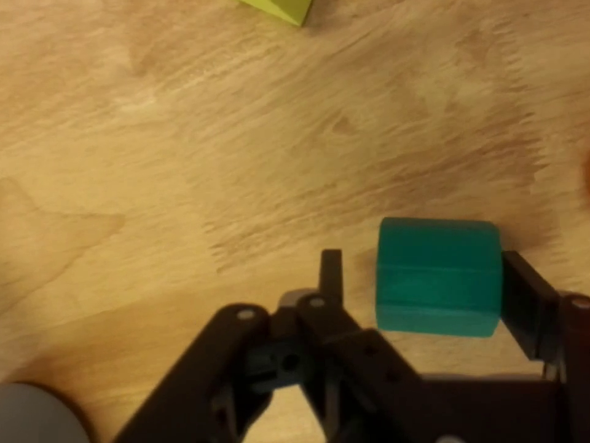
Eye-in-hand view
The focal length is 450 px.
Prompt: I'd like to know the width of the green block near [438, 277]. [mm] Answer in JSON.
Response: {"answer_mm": 38}

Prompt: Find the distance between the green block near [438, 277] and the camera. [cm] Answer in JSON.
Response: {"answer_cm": 13.8}

